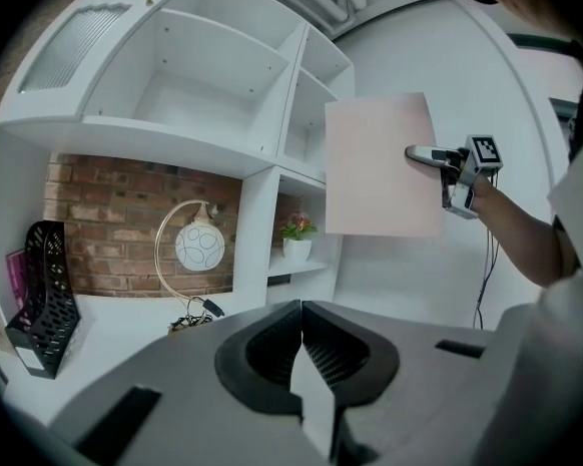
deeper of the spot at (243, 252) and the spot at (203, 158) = The spot at (243, 252)
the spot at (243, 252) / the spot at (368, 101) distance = 51.1 centimetres
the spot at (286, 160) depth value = 33.5 centimetres
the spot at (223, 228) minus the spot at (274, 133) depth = 25.3 centimetres
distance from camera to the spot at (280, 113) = 30.6 centimetres
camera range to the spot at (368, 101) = 24.9 centimetres
